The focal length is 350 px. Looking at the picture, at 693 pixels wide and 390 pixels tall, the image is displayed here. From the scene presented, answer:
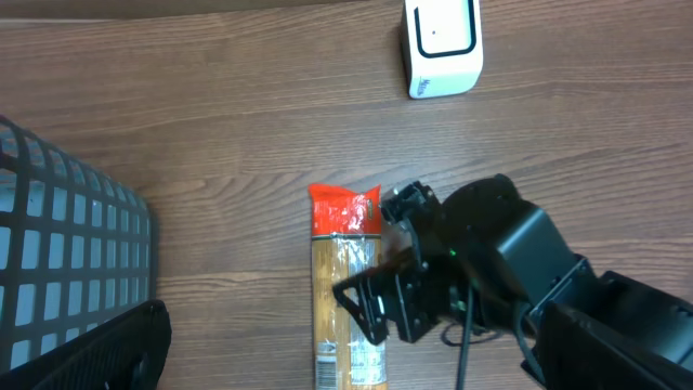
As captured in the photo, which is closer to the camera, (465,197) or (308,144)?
(465,197)

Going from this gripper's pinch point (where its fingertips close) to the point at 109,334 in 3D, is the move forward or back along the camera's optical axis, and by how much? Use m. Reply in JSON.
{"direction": "back", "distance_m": 0.021}

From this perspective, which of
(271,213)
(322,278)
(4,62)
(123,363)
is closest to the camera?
(123,363)

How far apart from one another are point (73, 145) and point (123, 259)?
0.778ft

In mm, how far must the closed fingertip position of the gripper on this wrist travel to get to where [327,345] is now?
331

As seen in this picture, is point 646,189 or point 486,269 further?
point 646,189

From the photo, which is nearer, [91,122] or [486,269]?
[486,269]

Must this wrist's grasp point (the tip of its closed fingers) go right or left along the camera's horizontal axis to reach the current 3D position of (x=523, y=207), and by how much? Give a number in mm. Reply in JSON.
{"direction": "right", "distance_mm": 104}

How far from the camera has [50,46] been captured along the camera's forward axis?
0.512 metres

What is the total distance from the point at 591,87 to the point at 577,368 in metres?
0.545

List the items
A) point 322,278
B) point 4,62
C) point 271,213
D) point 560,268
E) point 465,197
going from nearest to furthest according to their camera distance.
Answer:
point 560,268, point 465,197, point 322,278, point 271,213, point 4,62

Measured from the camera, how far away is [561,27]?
50.9cm

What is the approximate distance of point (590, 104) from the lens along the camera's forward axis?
1.591 ft

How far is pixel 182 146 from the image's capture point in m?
0.479

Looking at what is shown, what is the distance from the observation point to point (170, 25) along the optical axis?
0.517 m

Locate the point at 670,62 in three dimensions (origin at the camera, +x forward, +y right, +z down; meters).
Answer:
(0.496, 0.458, -0.191)

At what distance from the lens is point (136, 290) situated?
38.2 cm

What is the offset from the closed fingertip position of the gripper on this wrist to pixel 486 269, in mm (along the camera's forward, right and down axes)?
(120, 85, 11)

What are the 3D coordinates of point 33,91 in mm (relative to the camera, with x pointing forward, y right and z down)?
(498, -453, -150)

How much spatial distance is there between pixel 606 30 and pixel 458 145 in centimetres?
28.8

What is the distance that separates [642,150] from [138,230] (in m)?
0.648

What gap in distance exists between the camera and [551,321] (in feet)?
0.267

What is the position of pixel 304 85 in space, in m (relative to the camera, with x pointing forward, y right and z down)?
(0.495, -0.063, -0.157)

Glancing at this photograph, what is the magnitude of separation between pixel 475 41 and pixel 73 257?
0.471 m

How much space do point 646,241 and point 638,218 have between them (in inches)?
1.18

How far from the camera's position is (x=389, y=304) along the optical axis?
0.307 metres

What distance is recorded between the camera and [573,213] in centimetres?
45.5
